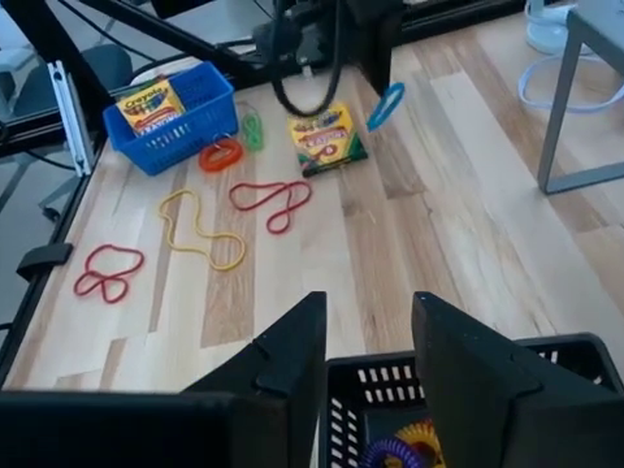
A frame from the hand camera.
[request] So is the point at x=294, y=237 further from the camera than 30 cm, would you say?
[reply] Yes
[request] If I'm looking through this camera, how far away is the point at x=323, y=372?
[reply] Around 9.3 cm.
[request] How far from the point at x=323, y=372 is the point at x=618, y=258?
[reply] I'd say 30.6 cm.
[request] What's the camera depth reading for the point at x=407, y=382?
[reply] The depth is 25.7 cm.
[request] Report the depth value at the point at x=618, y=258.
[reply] The camera is 30.1 cm from the point at x=618, y=258.
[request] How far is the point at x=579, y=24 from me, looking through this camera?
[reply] Roughly 24.6 cm.
